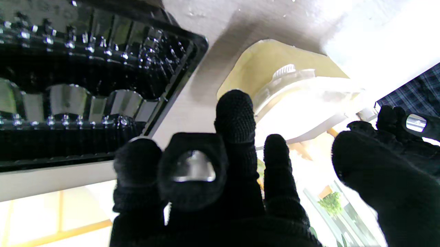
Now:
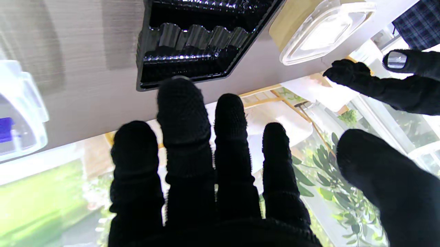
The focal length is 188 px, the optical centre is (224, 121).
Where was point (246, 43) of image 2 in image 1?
[155, 111]
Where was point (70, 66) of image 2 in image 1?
out of view
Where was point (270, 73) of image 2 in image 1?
hidden
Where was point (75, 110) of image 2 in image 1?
out of view
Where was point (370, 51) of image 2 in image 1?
hidden
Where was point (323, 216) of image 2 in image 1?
out of view
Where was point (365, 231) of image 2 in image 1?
out of view
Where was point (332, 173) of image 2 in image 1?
out of view
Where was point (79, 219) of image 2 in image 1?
out of view
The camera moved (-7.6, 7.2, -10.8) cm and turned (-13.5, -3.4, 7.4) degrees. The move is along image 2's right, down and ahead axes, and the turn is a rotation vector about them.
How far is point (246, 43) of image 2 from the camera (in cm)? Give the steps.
In image 1: (155, 111)
Lens distortion: small
Corrected for the turn = (155, 111) rotated by (13.5, 3.4, -7.4) degrees = (162, 75)
Parallax in x = 162 − 246 = -84 px
Pixels from centre = 162 − 224 = -62 px
Depth = (focal length × move right − pixels from centre × move ahead) / parallax = (188 × (-7.6) − (-62) × (-10.8)) / (-84) = (-1428.8 − 669.6) / (-84) = -2098.4 / (-84) = 25.0 cm
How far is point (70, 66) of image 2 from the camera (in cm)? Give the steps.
In image 1: out of view, so can't triangulate
Estimated depth ≈ 19.4 cm
